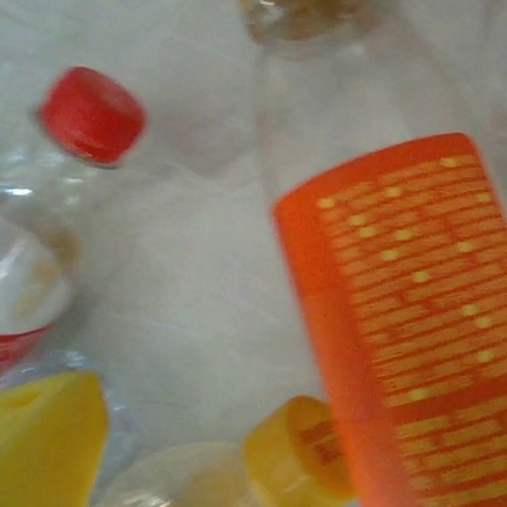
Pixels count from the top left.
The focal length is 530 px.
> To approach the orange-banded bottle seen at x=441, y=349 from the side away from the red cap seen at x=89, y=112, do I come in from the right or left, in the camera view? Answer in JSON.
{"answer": "right"}
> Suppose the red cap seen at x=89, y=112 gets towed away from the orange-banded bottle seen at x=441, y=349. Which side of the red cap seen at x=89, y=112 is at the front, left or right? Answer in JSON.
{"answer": "left"}
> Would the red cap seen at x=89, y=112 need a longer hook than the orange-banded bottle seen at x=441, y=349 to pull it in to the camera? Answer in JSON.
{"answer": "yes"}
